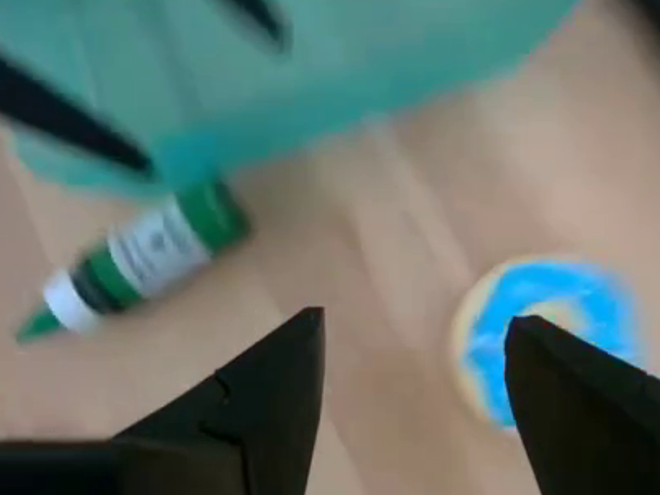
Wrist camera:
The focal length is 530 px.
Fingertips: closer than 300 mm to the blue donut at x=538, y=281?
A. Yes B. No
A. Yes
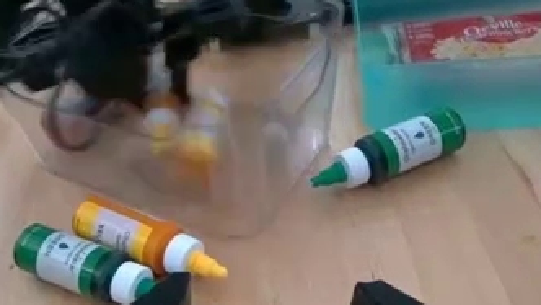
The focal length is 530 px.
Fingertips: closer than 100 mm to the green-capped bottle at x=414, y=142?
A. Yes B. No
B. No
